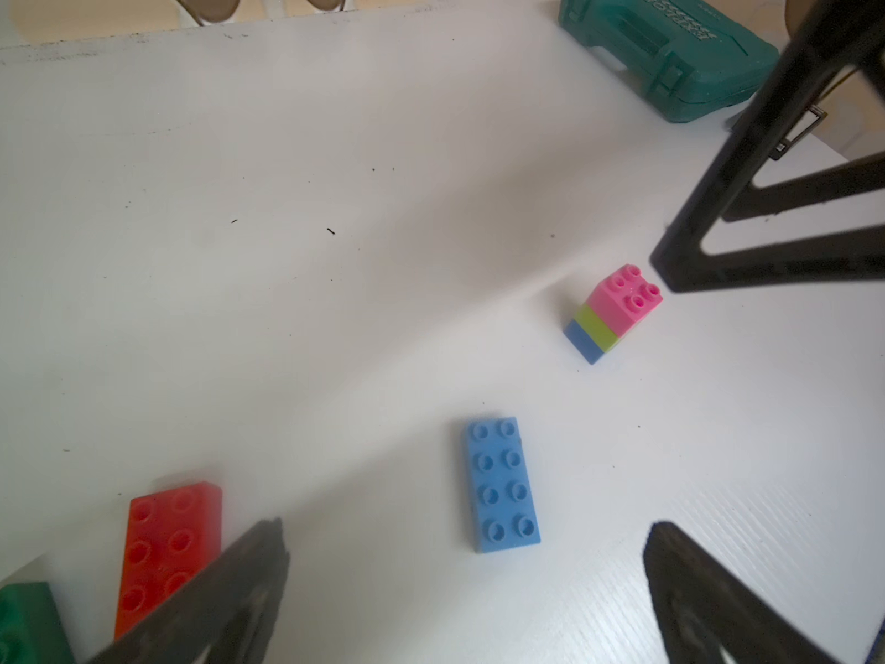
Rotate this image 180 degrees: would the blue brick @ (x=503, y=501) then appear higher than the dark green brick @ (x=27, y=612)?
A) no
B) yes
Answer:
A
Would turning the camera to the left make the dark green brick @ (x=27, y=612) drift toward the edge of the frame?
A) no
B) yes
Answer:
A
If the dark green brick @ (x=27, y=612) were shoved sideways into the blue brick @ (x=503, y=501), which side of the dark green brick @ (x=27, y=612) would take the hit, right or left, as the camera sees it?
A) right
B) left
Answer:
A
